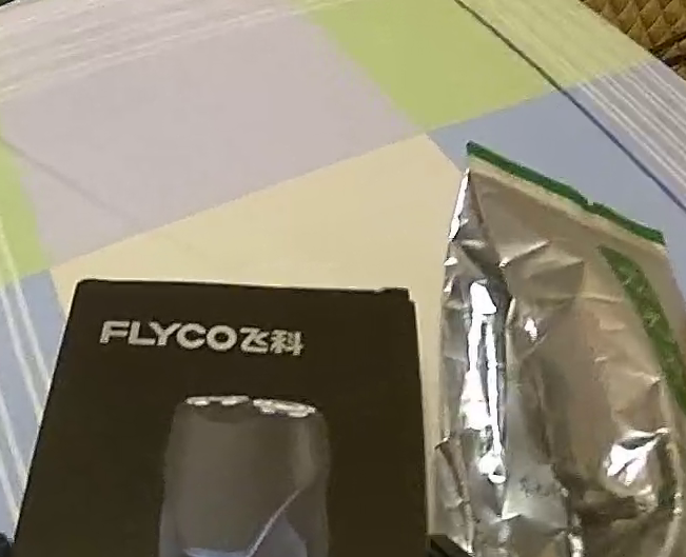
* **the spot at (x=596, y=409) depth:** 172 mm
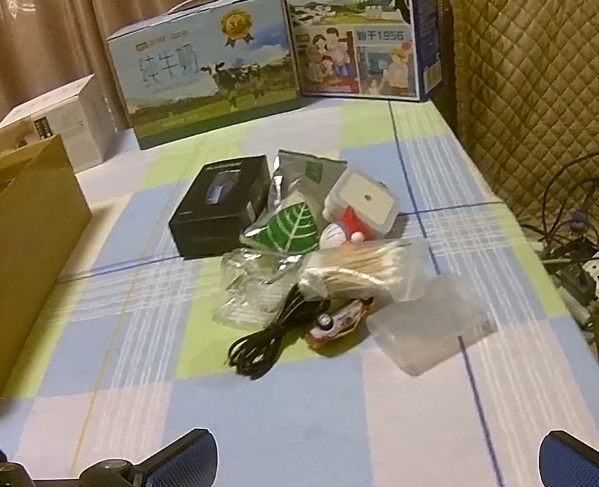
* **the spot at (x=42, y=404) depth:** 381 mm
